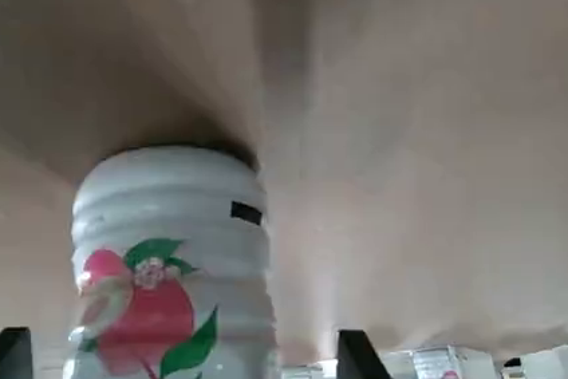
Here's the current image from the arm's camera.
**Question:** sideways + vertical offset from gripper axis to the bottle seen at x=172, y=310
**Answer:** 0.3 cm to the left and 1.7 cm up

